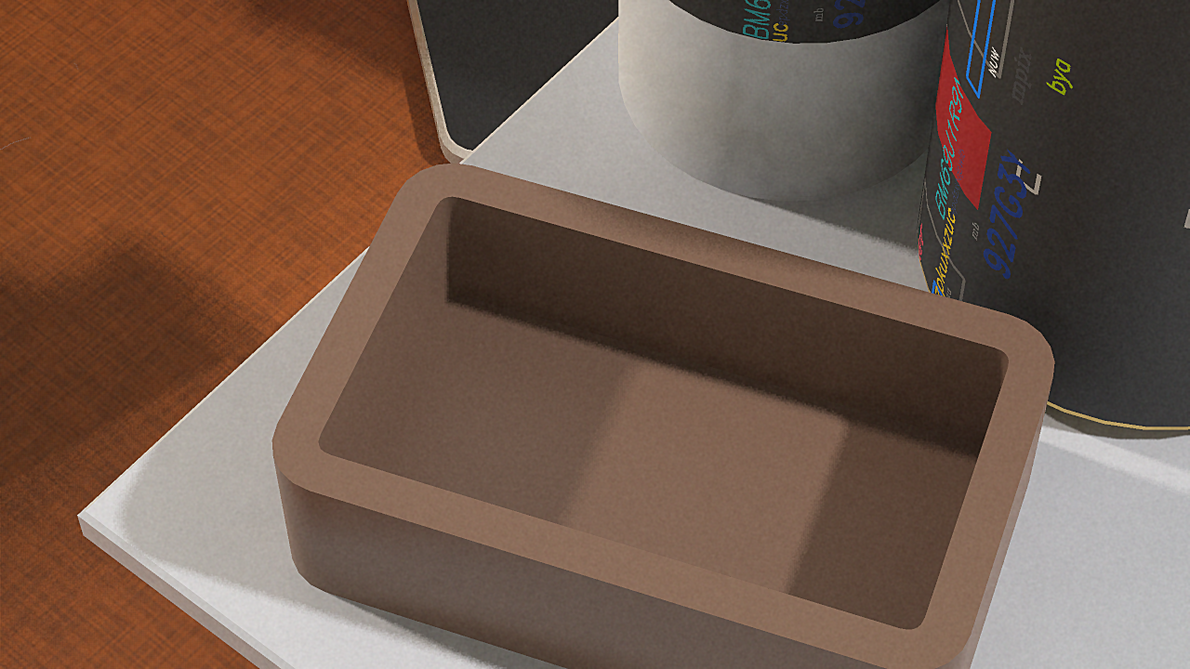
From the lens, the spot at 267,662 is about 411 mm away.
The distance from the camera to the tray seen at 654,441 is 428 mm.
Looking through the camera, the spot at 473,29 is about 716 mm away.
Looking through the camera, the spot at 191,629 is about 619 mm away.
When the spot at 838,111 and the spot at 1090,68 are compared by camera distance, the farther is the spot at 838,111.
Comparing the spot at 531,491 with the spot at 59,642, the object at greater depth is the spot at 59,642.
